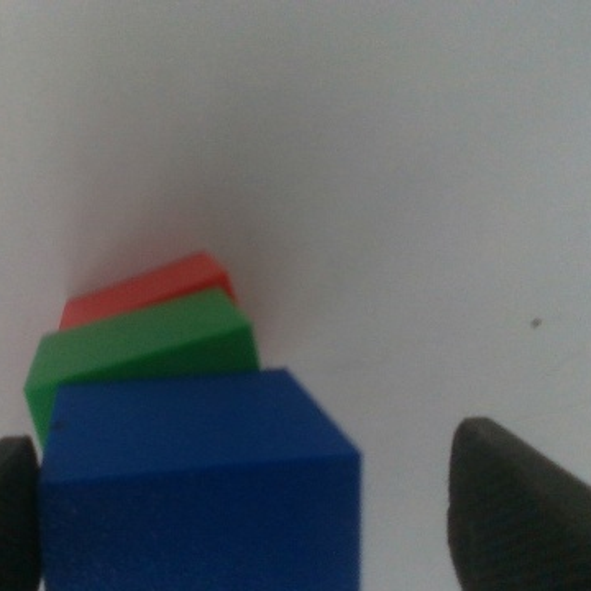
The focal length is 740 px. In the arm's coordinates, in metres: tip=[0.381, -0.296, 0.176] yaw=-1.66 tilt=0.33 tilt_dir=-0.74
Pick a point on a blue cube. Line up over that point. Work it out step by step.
Blue cube: pixel (201, 481)
Going straight down, the gripper lands at: (258, 471)
Error right in the picture ≈ -0.010 m
Error up in the picture ≈ 0.000 m
Picture right, in the arm's axes = (cos(yaw), sin(yaw)) = (cos(-1.66), sin(-1.66)) = (-0.089, -0.996)
Picture up, in the arm's axes = (-sin(yaw), cos(yaw)) = (0.996, -0.089)
Move = error right × picture right + error up × picture up = -0.010 × (-0.089, -0.996) + 0.000 × (0.996, -0.089) = (0.001, 0.010) m
Goal = tip + move = (0.381, -0.296) + (0.001, 0.010) = (0.382, -0.286) m
Length of the move = √(0.001² + 0.010²) = 0.010 m
Already lined up (within 0.02 m)? 0.010 < 0.02, so yes
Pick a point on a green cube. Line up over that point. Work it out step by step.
Green cube: pixel (186, 337)
Going straight down, the gripper lands at: (258, 471)
Error right in the picture ≈ -0.003 m
Error up in the picture ≈ 0.014 m
Picture right, in the arm's axes = (cos(yaw), sin(yaw)) = (cos(-1.66), sin(-1.66)) = (-0.089, -0.996)
Picture up, in the arm's axes = (-sin(yaw), cos(yaw)) = (0.996, -0.089)
Move = error right × picture right + error up × picture up = -0.003 × (-0.089, -0.996) + 0.014 × (0.996, -0.089) = (0.014, 0.002) m
Goal = tip + move = (0.381, -0.296) + (0.014, 0.002) = (0.395, -0.294) m
Length of the move = √(0.014² + 0.002²) = 0.014 m
Already lined up (within 0.02 m)? 0.014 < 0.02, so yes
